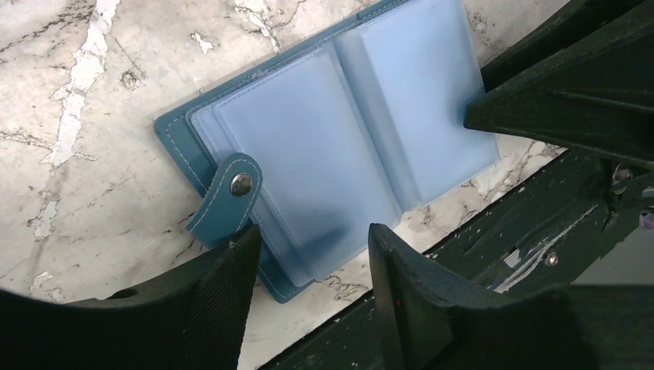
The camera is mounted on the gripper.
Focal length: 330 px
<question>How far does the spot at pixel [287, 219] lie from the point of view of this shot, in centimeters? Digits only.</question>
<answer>15.2</answer>
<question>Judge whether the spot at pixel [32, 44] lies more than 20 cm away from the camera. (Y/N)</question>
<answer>N</answer>
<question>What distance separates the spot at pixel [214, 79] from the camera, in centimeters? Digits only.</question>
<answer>13.4</answer>
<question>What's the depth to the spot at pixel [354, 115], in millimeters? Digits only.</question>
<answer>156</answer>
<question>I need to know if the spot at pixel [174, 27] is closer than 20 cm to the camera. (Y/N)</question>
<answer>Y</answer>
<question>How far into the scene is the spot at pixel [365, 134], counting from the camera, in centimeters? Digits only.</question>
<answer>16.1</answer>
